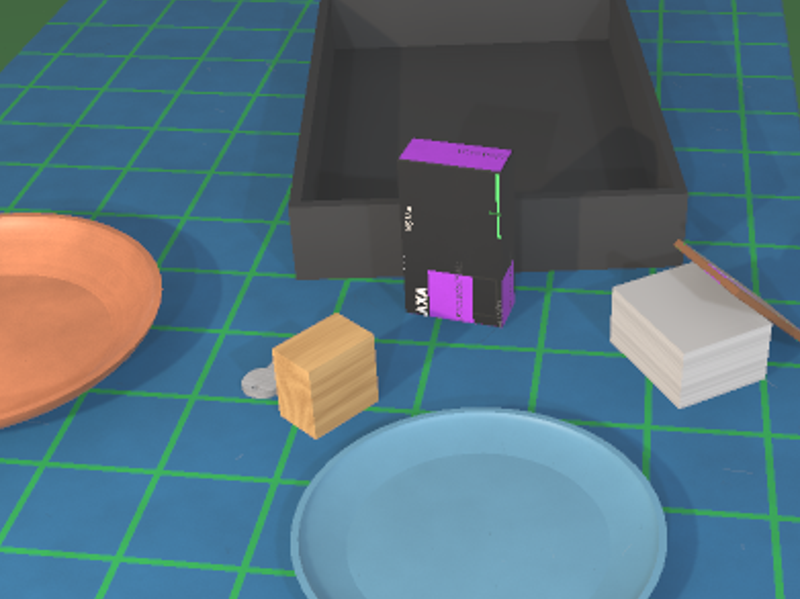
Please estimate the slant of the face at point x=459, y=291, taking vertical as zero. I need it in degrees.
0
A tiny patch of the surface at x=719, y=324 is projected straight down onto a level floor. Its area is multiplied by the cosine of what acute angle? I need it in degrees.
0
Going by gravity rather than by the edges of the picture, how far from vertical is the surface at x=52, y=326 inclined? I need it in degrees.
90
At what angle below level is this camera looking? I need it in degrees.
34
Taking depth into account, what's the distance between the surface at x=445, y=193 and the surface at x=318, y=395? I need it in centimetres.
12.4
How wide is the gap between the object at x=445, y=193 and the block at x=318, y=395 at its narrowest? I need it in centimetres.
6.4
